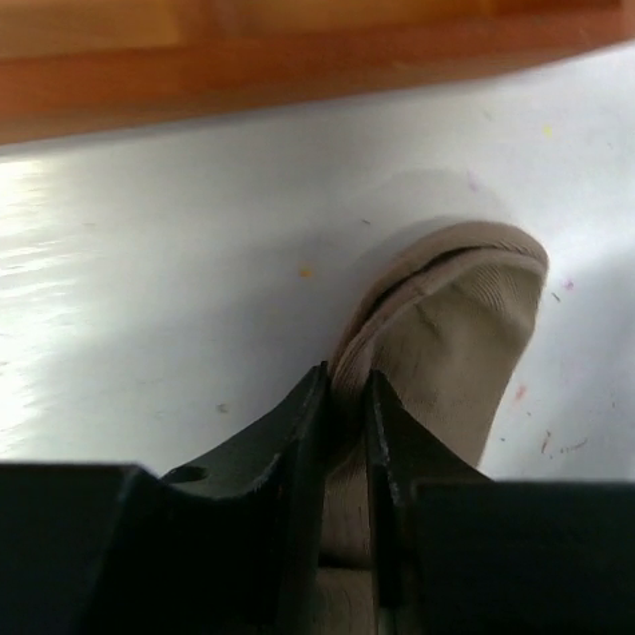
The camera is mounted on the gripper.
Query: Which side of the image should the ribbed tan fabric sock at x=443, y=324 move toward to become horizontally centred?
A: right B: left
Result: B: left
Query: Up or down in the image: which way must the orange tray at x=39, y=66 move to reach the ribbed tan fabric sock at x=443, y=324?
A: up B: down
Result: B: down
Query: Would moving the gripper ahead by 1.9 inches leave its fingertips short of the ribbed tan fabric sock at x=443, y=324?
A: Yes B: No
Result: B: No
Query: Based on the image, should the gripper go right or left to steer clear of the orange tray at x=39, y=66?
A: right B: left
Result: A: right
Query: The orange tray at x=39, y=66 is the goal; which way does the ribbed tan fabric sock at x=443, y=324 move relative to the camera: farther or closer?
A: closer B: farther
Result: A: closer
